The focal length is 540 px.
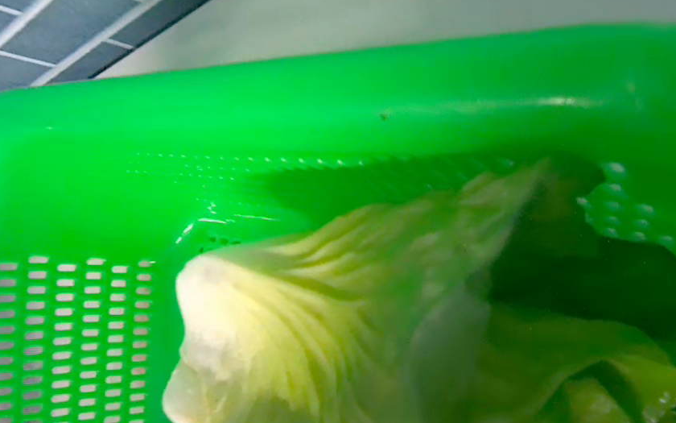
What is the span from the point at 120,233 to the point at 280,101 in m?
0.202

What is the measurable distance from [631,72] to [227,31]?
0.280 m

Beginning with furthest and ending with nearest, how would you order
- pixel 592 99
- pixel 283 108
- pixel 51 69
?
pixel 51 69 → pixel 283 108 → pixel 592 99

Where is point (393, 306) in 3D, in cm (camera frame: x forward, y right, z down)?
(10.7, 1.2, 1.8)

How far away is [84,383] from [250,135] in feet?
0.693

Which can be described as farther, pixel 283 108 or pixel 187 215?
pixel 187 215

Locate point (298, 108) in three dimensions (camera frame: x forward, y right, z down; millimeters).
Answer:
(124, -7, -20)

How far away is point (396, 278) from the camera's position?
0.360ft

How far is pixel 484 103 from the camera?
0.092 metres

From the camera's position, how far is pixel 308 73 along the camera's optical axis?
121 millimetres

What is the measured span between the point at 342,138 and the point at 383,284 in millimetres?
35

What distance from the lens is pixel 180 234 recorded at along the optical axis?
31.6 cm

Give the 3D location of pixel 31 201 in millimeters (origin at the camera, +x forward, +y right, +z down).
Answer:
(279, -134, -1)

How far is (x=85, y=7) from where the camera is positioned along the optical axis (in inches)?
14.82

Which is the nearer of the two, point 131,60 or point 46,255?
point 46,255

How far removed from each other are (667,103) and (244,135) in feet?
0.345

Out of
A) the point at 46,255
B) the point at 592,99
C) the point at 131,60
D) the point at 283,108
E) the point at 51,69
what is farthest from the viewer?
the point at 51,69

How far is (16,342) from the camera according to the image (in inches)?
11.33

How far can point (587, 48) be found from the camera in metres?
0.079

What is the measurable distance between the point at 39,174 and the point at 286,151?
0.166 m

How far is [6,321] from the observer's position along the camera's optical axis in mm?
285

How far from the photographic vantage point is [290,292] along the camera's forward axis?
124mm

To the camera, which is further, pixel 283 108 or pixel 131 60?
pixel 131 60
